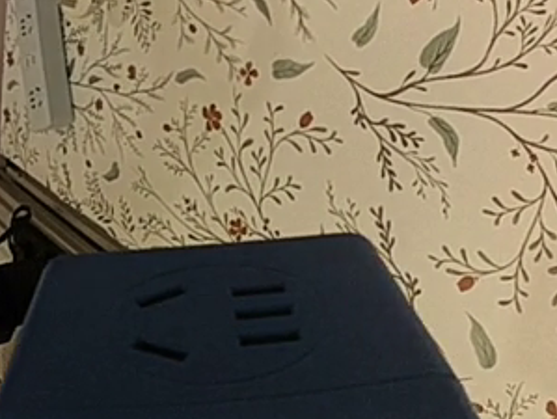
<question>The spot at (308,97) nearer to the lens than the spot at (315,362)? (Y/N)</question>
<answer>N</answer>
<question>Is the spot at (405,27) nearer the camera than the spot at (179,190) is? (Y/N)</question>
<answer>Y</answer>
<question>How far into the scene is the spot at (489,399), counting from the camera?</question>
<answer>31.8 centimetres</answer>
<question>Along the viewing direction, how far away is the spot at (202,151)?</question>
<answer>44.0 centimetres</answer>
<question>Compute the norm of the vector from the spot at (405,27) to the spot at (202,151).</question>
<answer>18.0 centimetres</answer>
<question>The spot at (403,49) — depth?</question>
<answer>32.0 centimetres</answer>
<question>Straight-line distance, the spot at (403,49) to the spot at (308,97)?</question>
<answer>7.0 centimetres</answer>
